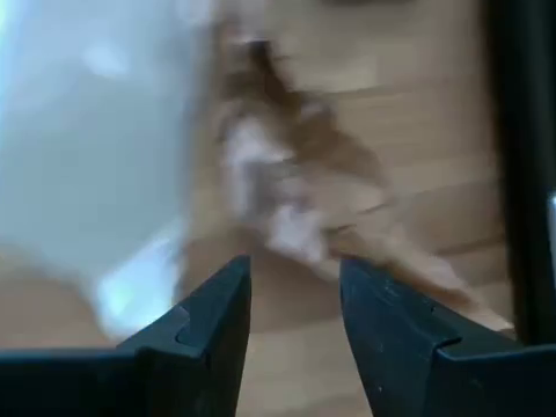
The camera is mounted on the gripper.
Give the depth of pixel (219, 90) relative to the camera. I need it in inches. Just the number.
5.4
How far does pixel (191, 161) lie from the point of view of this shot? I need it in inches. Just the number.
5.4
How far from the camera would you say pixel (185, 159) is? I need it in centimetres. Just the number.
13.7
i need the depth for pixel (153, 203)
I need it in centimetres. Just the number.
13.7
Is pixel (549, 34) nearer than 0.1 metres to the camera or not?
no
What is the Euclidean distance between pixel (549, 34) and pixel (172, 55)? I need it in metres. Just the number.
0.133
